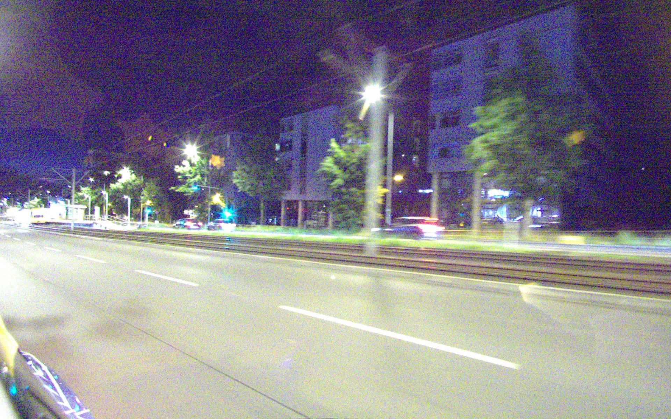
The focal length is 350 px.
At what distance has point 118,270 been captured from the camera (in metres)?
9.43

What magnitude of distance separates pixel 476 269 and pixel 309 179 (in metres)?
48.4

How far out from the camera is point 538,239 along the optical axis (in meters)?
22.2

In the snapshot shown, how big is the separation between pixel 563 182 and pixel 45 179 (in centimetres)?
5193

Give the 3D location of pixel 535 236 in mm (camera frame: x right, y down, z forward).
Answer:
(13310, 1784, 22619)

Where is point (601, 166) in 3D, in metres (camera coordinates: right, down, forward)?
(32.29, -4.82, 41.57)

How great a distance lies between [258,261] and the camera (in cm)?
1050

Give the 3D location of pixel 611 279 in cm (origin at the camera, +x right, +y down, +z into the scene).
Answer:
(579, 144, 719)

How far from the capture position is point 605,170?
44.7m

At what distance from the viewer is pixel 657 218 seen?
50.3 meters

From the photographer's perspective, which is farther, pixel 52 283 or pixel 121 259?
pixel 121 259

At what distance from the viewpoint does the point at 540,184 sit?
861 inches

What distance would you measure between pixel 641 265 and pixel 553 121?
13758 millimetres

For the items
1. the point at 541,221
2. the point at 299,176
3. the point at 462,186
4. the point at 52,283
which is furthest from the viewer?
the point at 299,176

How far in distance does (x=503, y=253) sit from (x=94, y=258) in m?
14.4

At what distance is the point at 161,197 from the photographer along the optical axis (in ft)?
228

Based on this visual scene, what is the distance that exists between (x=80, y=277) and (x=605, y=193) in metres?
55.4

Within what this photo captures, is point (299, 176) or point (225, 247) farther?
point (299, 176)

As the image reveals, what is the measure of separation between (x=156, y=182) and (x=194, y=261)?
6654cm

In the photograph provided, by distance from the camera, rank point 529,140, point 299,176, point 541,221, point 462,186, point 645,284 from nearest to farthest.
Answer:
point 645,284, point 529,140, point 541,221, point 462,186, point 299,176

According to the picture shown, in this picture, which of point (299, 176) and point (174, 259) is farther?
point (299, 176)

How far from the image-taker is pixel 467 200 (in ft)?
126

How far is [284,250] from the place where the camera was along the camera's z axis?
13.8 m
